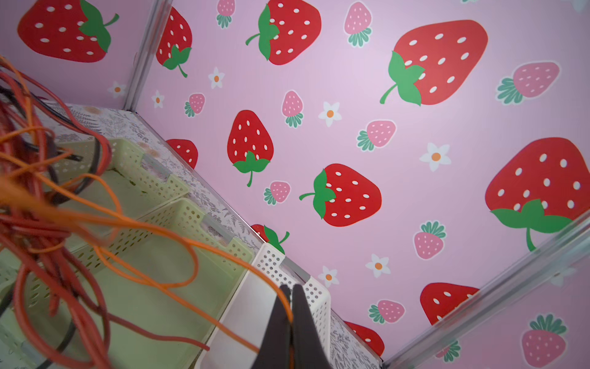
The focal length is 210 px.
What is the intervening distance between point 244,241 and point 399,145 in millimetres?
485

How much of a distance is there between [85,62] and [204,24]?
373 millimetres

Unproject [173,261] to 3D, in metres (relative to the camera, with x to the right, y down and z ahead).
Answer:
(-0.248, 0.161, 0.432)

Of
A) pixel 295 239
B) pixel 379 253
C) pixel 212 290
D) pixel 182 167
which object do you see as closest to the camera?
pixel 212 290

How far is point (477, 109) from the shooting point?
0.451 m

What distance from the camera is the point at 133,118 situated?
735 millimetres

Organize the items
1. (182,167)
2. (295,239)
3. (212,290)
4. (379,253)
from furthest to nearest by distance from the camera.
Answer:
1. (182,167)
2. (295,239)
3. (379,253)
4. (212,290)

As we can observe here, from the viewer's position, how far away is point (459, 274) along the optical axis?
0.507m

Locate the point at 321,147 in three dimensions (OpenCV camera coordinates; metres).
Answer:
(0.085, -0.083, 0.585)

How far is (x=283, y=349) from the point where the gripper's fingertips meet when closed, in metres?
0.033

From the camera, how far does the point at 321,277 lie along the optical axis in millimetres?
635

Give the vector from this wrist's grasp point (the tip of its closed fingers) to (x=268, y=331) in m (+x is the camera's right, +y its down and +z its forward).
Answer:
(-0.007, -0.004, -0.027)

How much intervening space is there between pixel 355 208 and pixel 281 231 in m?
0.240

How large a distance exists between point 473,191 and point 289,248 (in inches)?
19.53

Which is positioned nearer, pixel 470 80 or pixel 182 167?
pixel 470 80

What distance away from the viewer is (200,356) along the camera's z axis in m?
0.302

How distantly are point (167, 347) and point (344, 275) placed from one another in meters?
0.450

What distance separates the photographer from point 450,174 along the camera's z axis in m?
0.485

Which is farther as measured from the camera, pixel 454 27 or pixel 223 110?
pixel 223 110

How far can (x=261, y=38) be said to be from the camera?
1.976 feet

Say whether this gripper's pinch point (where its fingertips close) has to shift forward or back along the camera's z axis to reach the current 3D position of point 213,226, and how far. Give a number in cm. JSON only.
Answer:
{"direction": "forward", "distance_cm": 37.6}

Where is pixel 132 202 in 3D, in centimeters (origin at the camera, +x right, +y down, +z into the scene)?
(-37.0, 5.1, 48.0)

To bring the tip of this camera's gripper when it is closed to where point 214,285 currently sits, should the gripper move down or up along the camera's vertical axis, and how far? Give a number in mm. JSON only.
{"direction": "down", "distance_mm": 163}

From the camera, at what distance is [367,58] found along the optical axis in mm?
514

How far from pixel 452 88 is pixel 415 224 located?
308 mm

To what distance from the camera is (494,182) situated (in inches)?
18.00
